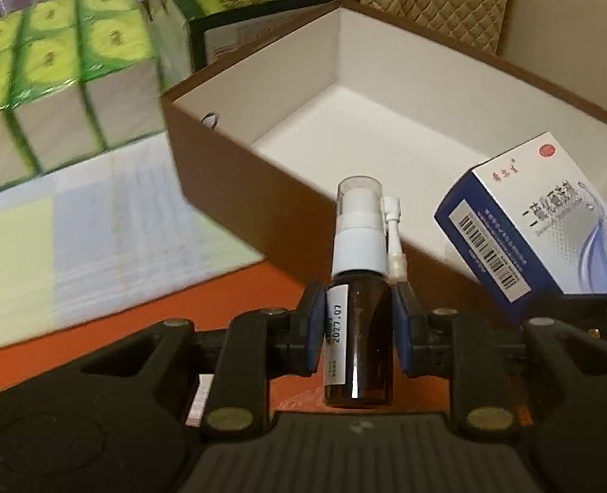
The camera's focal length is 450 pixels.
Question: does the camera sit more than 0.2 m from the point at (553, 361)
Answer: No

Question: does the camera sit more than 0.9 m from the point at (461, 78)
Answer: No

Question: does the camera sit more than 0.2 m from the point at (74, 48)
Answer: Yes

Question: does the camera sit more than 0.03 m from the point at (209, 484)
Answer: Yes

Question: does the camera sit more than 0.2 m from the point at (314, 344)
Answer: No

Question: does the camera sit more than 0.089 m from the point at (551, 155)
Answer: Yes

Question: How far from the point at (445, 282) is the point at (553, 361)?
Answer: Approximately 0.164 m

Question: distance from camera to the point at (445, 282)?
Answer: Approximately 0.234 m

